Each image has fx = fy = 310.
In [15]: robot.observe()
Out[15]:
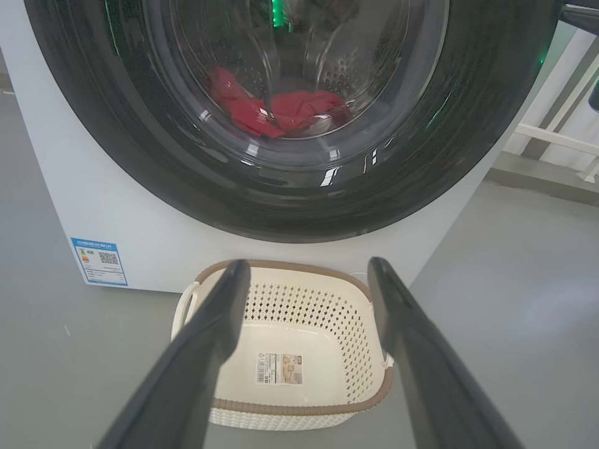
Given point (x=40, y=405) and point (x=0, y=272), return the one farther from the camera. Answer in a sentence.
Point (x=0, y=272) is farther.
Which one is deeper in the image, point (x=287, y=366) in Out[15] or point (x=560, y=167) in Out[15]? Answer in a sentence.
That would be point (x=560, y=167) in Out[15].
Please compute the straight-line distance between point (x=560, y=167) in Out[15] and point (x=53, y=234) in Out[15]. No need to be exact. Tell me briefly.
Just about 1909 millimeters.
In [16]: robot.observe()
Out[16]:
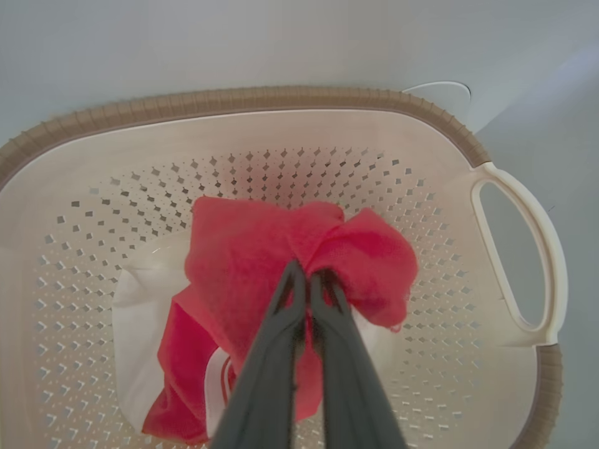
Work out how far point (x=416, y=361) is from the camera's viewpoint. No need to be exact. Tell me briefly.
Around 255 millimeters.
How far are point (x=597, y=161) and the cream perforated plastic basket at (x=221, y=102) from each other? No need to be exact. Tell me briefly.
~601 millimeters
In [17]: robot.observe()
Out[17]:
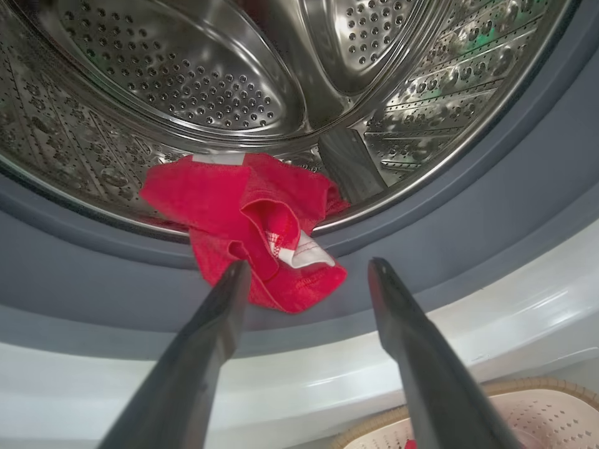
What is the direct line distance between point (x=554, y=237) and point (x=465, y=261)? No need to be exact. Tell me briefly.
Just about 46 millimeters.
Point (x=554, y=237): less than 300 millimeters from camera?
Yes.
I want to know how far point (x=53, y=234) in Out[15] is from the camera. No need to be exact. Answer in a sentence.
I'd estimate 578 millimeters.
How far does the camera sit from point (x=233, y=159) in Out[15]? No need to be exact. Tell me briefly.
Close to 395 millimeters.
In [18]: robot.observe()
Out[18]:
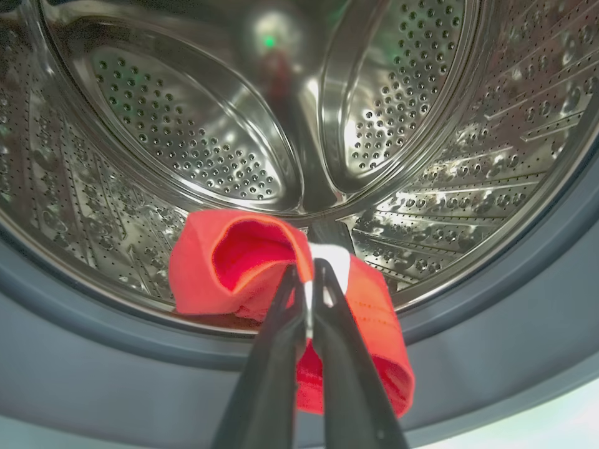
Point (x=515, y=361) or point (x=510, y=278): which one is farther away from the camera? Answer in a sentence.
The more distant is point (x=510, y=278).
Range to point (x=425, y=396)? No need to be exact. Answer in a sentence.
Point (x=425, y=396) sits about 176 millimeters away.
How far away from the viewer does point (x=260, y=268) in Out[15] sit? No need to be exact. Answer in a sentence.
It's about 499 millimeters away.
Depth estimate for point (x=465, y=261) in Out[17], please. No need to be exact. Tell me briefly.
Roughly 174 millimeters.
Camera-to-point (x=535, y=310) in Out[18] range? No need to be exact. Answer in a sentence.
I'd say 174 millimeters.
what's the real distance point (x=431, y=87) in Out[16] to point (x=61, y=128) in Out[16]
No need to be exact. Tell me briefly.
Estimated: 213 millimeters.
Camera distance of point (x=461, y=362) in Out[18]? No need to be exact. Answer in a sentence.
Its depth is about 181 millimeters.
